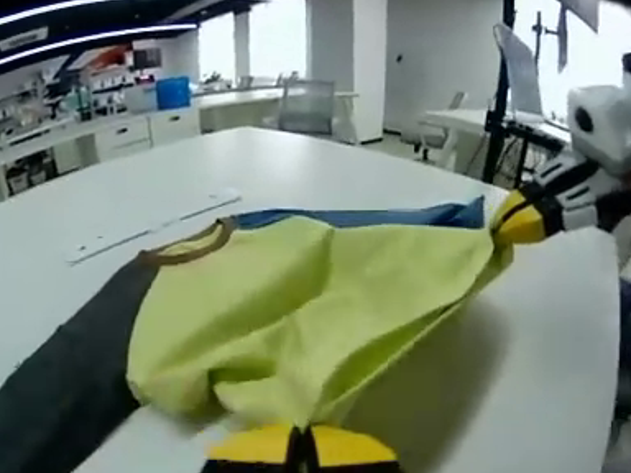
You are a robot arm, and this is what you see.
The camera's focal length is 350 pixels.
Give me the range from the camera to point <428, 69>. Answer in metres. It's 4.479 m away.
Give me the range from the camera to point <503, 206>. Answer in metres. Its depth is about 0.278 m.
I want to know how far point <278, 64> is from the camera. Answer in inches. About 222.8 in.
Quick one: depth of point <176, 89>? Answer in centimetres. It's about 234.0 cm away.
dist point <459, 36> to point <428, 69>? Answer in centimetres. Looks like 72.6 cm.
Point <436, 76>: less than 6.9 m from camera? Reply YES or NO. YES
